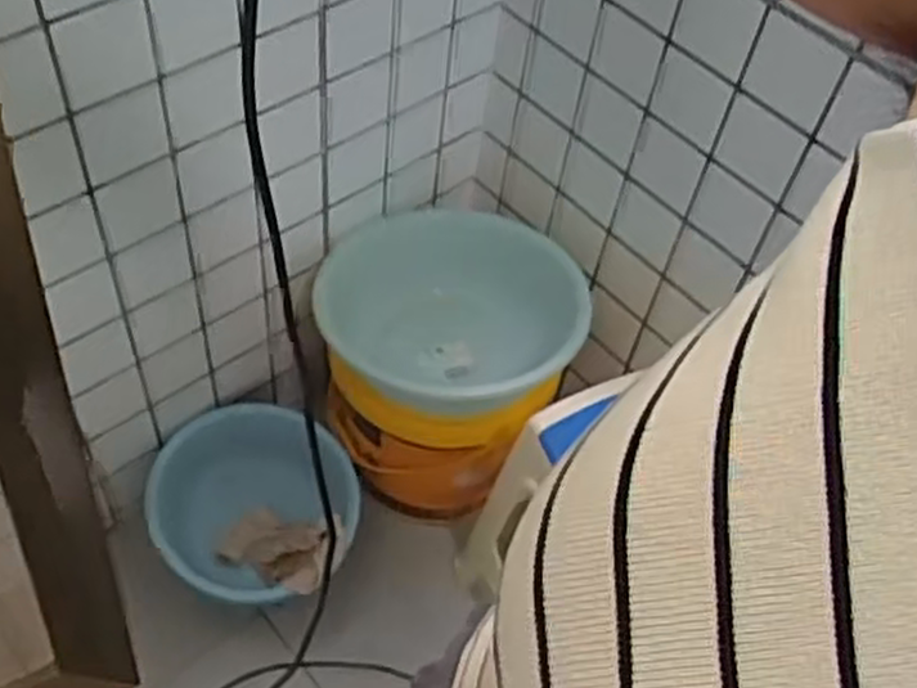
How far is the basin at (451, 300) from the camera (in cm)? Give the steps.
Opposite edges: (311, 307), (592, 307)
Physical size ≈ 38.0 cm
Apparent size = 592 − 311 = 281 px
Focal length ≈ 990 px
Depth = focal length × physical size ÷ apparent size = 990 × 38.0 ÷ 281 = 133.9 cm
